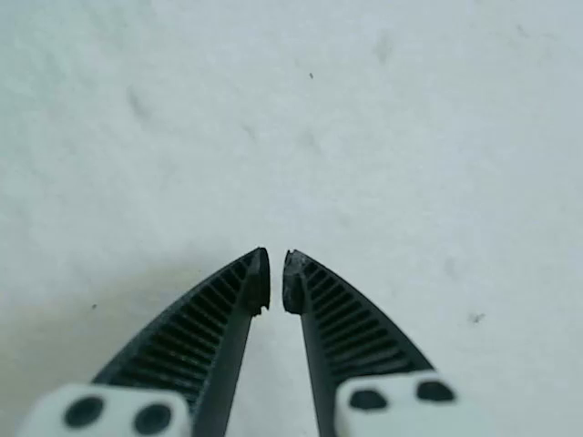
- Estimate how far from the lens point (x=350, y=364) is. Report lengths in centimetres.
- 8.8 centimetres
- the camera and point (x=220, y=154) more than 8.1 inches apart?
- no
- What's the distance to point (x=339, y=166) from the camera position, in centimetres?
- 16.3 centimetres
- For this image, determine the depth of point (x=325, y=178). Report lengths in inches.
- 6.3 inches
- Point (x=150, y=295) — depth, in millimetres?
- 140 millimetres
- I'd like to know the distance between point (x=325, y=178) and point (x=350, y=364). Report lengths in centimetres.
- 8.5 centimetres
